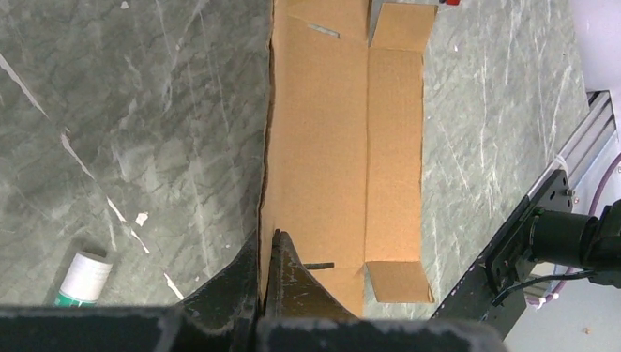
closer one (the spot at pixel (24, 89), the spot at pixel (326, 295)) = the spot at pixel (326, 295)
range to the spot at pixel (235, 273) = 10cm
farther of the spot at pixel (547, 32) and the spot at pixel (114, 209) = the spot at pixel (547, 32)
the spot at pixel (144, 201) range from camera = 24cm
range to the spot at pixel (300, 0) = 30cm
